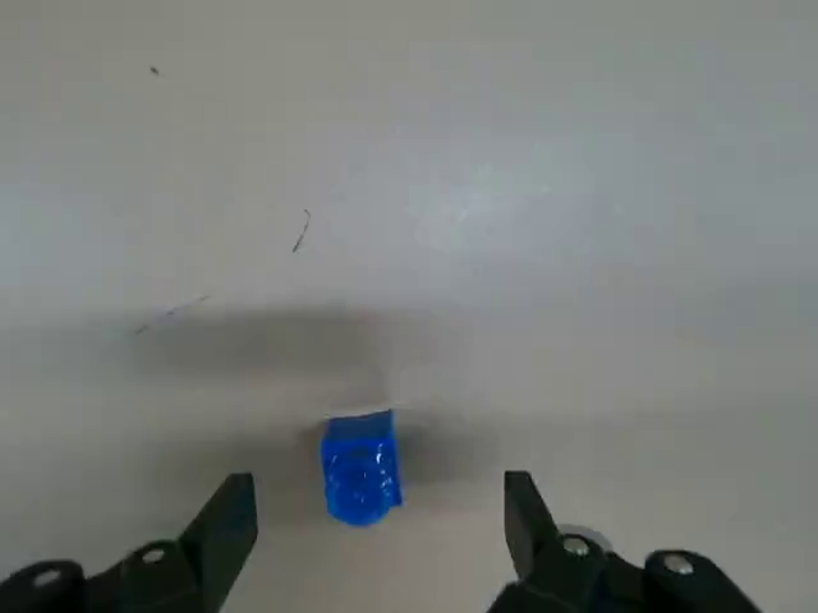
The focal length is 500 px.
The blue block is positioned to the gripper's left.
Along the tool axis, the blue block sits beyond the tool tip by 33 mm.
